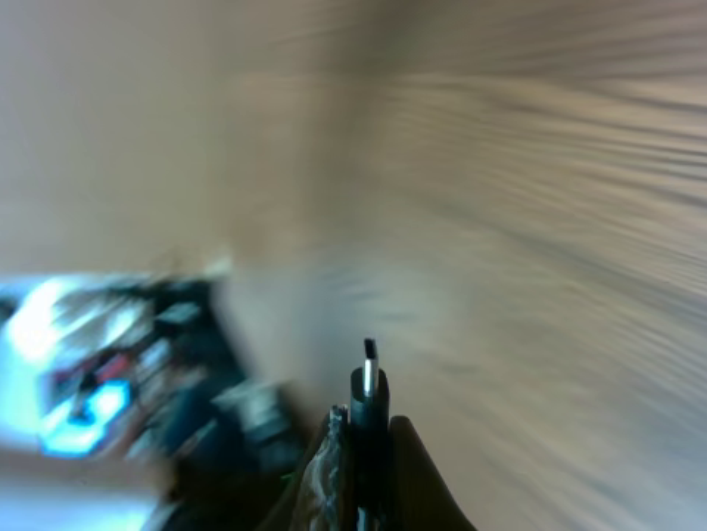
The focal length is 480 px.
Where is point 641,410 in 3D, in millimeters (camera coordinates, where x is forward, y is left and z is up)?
(180, -113, -57)

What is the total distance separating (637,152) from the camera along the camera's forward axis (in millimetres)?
177

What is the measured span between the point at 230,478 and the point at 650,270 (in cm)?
43.1

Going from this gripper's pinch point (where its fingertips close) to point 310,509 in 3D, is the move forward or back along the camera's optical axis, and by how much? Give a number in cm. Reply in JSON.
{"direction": "back", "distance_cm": 3.5}

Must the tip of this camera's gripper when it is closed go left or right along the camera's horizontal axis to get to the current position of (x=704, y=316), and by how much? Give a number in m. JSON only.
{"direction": "right", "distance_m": 0.116}

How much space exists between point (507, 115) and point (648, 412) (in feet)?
0.490

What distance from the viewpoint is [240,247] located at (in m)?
0.738

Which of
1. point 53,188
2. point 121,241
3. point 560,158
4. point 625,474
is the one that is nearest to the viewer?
point 625,474

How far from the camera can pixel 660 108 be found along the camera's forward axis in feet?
0.551

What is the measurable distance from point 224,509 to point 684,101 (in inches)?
18.00

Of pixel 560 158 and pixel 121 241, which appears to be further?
pixel 121 241

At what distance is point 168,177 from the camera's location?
2.891 feet

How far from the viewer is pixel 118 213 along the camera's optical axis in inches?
34.30

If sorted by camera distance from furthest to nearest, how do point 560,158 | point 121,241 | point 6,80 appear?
1. point 121,241
2. point 6,80
3. point 560,158

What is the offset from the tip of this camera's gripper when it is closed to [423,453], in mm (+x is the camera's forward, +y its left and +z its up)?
(-20, -6, 5)

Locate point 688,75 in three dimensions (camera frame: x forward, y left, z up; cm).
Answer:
(15.9, -11.7, 6.6)

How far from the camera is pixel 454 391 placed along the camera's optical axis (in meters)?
0.286

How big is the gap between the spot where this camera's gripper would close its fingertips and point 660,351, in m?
0.134

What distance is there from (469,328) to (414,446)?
0.660 feet

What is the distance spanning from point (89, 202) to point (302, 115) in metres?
0.543

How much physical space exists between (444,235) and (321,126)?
8.19 inches

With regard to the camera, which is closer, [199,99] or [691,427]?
[691,427]

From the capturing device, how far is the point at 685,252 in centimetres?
16.2

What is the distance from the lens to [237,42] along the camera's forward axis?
0.701 m

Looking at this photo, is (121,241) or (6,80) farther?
(121,241)

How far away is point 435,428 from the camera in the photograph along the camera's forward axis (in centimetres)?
30.5

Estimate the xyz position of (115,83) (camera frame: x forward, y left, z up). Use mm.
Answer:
(804, 390, 299)
